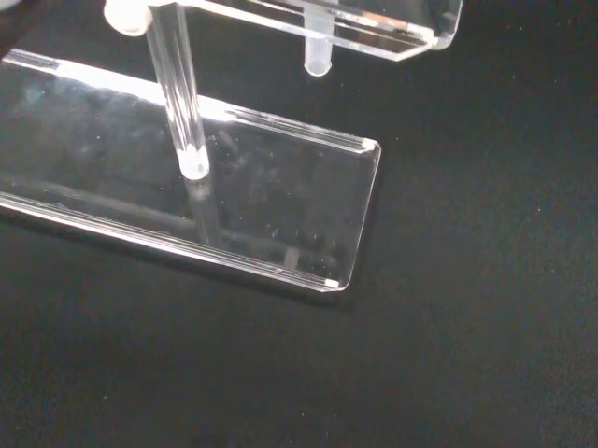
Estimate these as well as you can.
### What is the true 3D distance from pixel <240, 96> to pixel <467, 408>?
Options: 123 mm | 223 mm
223 mm

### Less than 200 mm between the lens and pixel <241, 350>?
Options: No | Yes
No

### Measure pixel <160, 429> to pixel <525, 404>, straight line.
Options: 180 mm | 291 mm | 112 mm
180 mm

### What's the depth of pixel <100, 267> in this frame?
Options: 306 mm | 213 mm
306 mm

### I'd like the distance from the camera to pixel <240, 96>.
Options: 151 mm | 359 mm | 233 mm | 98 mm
359 mm

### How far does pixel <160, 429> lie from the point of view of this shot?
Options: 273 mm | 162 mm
273 mm

